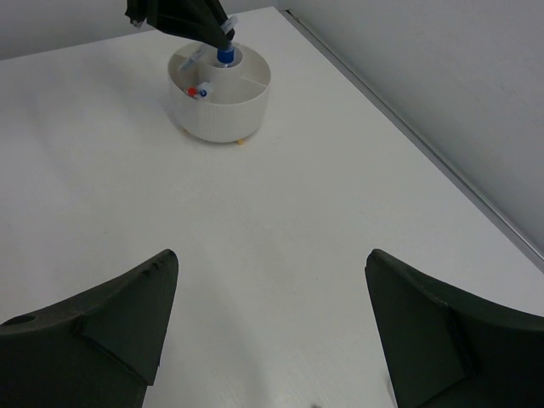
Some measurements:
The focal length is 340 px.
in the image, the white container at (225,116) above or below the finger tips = above
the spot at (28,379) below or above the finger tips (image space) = below
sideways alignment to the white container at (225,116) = 7 cm left
